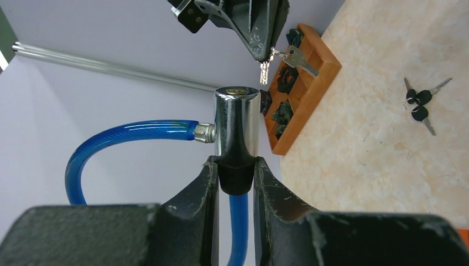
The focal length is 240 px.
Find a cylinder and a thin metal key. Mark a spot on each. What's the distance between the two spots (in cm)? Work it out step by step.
Cylinder: at (236, 99), depth ≈ 11.4 cm
Thin metal key: at (419, 113), depth ≈ 37.4 cm
Gap in the image plane ≈ 28.8 cm
Depth gap = 37.4 − 11.4 = 26.0 cm
Distance = √(gap in the image plane² + depth gap²) = √(28.8² + 26.0²) = 38.8 cm
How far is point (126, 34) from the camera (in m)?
0.785
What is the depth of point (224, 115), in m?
0.119
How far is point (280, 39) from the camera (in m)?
0.803
